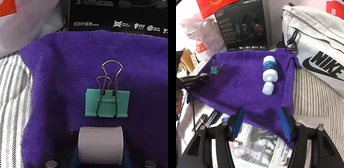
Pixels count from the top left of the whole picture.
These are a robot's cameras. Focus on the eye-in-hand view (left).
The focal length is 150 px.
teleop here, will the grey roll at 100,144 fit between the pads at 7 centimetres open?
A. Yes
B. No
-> A
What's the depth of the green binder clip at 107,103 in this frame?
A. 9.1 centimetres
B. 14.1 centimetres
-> B
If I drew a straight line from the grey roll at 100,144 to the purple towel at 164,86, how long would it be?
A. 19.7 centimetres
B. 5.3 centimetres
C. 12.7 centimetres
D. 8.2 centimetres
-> C
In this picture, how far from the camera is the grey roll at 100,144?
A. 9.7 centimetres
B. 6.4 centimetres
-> A
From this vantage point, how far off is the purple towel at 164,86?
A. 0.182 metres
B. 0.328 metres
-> A
